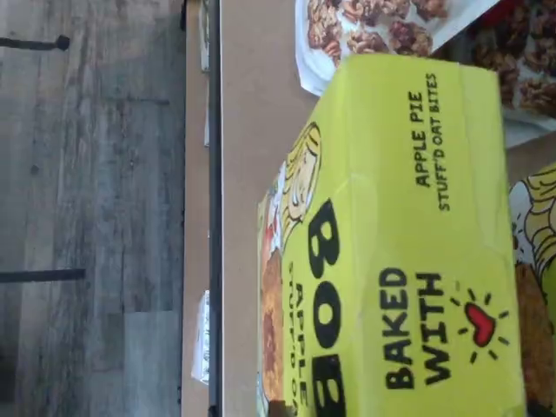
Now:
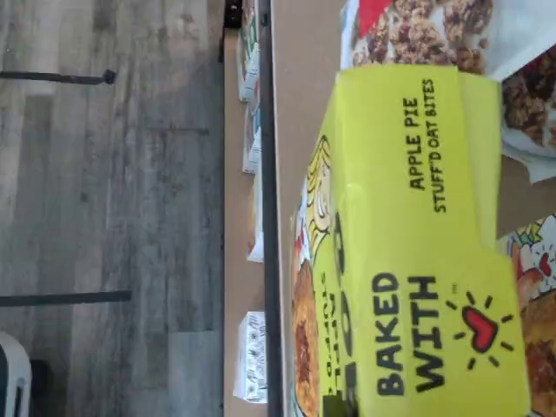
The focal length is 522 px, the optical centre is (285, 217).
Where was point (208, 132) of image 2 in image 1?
[168, 103]
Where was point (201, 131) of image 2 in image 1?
[160, 102]
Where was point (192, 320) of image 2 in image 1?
[150, 299]
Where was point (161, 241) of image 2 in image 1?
[117, 218]
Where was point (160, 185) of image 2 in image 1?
[116, 158]
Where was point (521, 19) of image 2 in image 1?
out of view
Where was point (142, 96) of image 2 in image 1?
[97, 64]
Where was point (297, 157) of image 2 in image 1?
[245, 116]
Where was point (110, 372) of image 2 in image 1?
[62, 353]
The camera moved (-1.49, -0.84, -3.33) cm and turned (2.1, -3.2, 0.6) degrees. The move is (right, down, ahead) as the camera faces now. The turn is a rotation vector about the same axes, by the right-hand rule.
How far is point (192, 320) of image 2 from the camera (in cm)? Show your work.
Same point in image 1: (150, 299)
Lens distortion: small
With the camera's turn undone = (150, 299) rotated by (-2.1, 3.2, -0.6) degrees = (181, 319)
Shift in x = 181 - 192 = -11 px
Pixels from centre = 181 - 285 = -104 px
Depth = (focal length * move right - pixels from centre * move ahead) / shift = (522 * (-1.49) - (-104) * (-3.33)) / (-11) = (-777.78 - 346.32) / (-11) = -1124.1 / (-11) = 102.2 cm
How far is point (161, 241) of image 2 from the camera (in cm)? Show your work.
Same point in image 1: (117, 218)
Lens distortion: small
With the camera's turn undone = (117, 218) rotated by (-2.1, 3.2, -0.6) degrees = (149, 239)
Shift in x = 149 - 161 = -12 px
Pixels from centre = 149 - 285 = -136 px
Depth = (focal length * move right - pixels from centre * move ahead) / shift = (522 * (-1.49) - (-136) * (-3.33)) / (-12) = (-777.78 - 452.88) / (-12) = -1230.66 / (-12) = 102.6 cm
